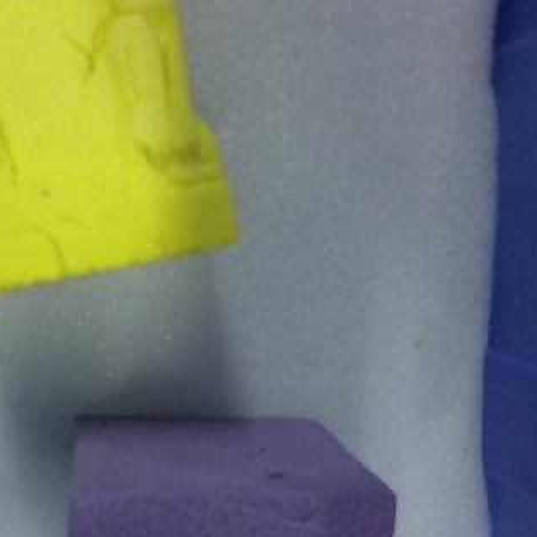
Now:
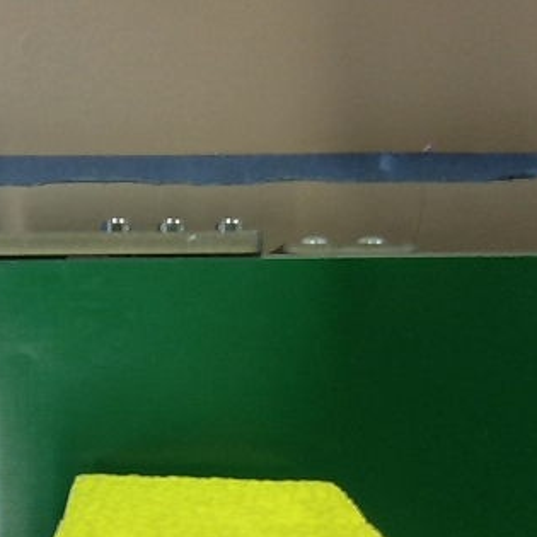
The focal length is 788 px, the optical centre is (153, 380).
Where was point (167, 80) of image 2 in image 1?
out of view
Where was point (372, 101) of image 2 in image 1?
out of view
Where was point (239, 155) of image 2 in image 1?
out of view
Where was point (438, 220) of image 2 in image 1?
out of view
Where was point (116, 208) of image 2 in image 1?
out of view
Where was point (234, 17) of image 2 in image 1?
out of view
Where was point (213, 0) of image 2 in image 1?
out of view
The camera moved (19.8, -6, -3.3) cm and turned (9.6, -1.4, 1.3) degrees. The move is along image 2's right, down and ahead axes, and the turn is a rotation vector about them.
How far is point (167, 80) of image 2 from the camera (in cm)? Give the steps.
In image 1: out of view, so can't triangulate
Depth ~ 25.1 cm
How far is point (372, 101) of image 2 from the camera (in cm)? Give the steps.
In image 1: out of view, so can't triangulate
Depth ~ 25.3 cm
